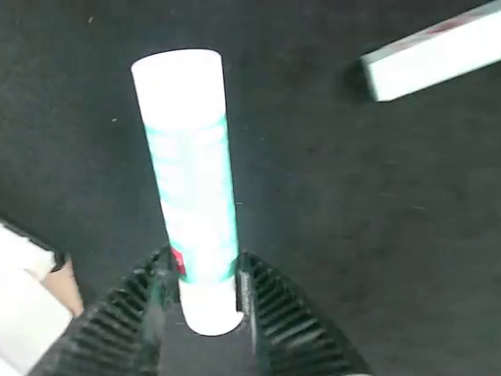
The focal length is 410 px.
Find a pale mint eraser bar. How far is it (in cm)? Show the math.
Pixel: (442, 49)
Endpoints: (432, 25), (453, 78)
Span in pixels = √((453 − 432)² + (78 − 25)²) = 57 px
Physical span ≈ 2.2 cm
Depth = focal length × physical span / span in pixels = 410 × 2.2 / 57 = 15.8 cm
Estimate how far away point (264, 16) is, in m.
0.167
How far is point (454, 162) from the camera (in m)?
0.189
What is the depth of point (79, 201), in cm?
21.9
